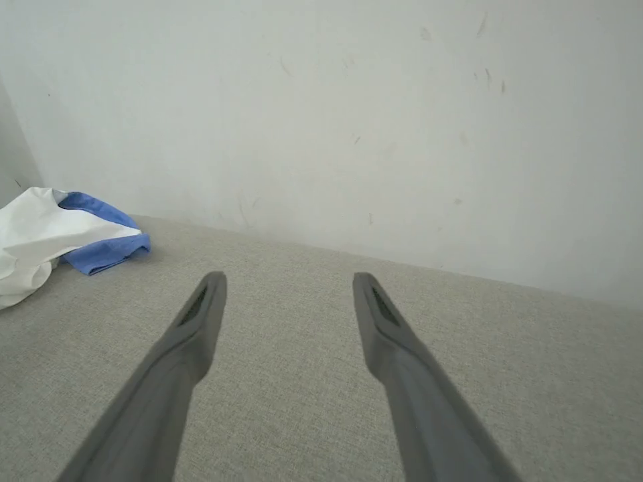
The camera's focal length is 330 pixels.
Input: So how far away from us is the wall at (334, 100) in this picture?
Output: 0.492 meters
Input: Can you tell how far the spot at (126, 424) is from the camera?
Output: 0.057 meters
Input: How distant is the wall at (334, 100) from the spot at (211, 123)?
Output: 0.244 meters
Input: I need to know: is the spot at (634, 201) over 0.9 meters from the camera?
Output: nope
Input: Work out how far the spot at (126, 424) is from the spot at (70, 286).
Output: 0.384 meters
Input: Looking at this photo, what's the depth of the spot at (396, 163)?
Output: 0.502 meters
